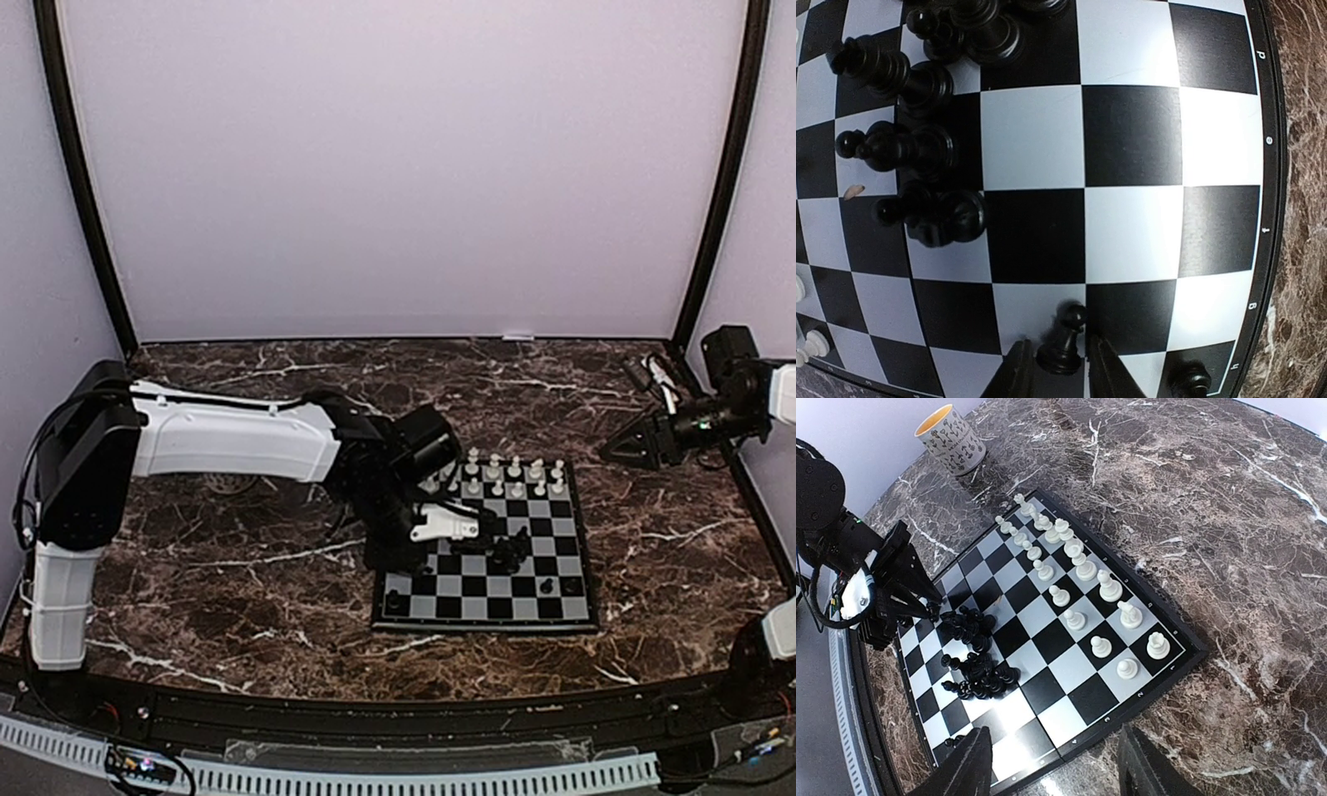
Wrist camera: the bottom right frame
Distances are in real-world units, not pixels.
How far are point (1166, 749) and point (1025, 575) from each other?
0.209 meters

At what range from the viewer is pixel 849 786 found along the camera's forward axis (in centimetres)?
29.3

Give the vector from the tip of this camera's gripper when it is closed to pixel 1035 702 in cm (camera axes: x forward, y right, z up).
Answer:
(13.7, -1.6, -3.7)

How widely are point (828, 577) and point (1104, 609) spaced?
0.770 metres

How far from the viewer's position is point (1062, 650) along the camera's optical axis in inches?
9.45

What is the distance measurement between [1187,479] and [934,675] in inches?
14.09

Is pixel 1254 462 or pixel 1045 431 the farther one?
pixel 1045 431

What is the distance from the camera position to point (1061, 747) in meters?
0.205

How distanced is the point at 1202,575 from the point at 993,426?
0.544 meters

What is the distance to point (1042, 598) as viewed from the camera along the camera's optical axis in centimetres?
27.1

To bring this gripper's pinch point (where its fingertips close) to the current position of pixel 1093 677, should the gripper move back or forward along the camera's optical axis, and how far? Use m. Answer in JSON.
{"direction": "forward", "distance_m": 0.126}

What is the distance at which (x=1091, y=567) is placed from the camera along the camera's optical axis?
256mm

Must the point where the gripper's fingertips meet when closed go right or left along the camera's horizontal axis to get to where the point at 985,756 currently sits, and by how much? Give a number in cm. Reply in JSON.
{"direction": "left", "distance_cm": 2.5}

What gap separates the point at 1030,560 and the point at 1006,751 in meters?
0.190

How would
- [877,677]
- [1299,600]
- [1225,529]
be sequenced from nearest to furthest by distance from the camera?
1. [1299,600]
2. [1225,529]
3. [877,677]

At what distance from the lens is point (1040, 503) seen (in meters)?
0.331

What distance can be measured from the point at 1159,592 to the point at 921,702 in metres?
0.274

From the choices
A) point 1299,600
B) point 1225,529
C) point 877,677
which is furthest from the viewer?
point 877,677

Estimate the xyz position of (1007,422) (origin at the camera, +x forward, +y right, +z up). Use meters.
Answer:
(0.520, -0.099, 0.371)

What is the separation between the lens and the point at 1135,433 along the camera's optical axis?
346 mm

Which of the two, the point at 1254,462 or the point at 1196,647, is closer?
the point at 1196,647

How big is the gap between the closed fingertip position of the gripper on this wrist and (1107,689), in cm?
12.6

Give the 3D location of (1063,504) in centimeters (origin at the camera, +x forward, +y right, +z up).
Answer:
(33.8, 1.2, 11.5)

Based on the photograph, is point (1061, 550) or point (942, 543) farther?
point (942, 543)

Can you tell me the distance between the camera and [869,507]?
0.719 meters

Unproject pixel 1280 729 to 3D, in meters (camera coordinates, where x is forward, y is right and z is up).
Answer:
(0.153, 0.172, -0.100)

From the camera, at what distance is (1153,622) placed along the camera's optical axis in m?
0.217
